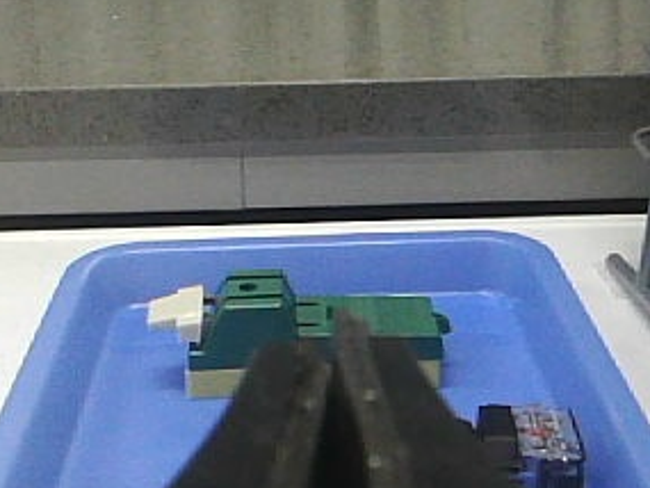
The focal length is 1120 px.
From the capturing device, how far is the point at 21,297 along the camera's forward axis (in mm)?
640

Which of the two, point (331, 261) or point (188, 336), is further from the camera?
point (331, 261)

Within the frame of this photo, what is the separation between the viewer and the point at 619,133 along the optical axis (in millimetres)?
713

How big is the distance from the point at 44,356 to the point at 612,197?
15.46 inches

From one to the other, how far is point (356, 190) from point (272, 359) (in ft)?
2.04

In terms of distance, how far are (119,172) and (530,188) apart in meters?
0.27

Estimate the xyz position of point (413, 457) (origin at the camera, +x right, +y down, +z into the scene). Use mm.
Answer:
(7, 17, 92)

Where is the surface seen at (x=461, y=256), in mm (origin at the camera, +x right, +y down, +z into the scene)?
(76, 7, 622)

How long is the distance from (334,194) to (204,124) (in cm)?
9.8

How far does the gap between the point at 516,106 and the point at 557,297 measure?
0.610 feet

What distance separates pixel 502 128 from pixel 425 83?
0.06 meters

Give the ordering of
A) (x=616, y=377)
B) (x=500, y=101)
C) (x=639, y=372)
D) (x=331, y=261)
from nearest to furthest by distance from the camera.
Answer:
1. (x=616, y=377)
2. (x=639, y=372)
3. (x=331, y=261)
4. (x=500, y=101)

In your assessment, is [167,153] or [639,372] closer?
[639,372]

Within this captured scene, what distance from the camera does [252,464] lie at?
93mm

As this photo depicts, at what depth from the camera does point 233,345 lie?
1.702 ft

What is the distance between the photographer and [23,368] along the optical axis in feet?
1.66

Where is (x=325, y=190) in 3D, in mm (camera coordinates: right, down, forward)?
(0, -35, 733)

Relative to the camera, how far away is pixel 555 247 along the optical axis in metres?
0.69

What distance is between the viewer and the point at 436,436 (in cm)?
9.6

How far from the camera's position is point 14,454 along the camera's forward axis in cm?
44.9

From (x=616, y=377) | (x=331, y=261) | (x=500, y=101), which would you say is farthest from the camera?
(x=500, y=101)

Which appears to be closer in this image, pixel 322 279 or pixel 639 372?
pixel 639 372

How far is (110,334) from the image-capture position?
1.935 ft
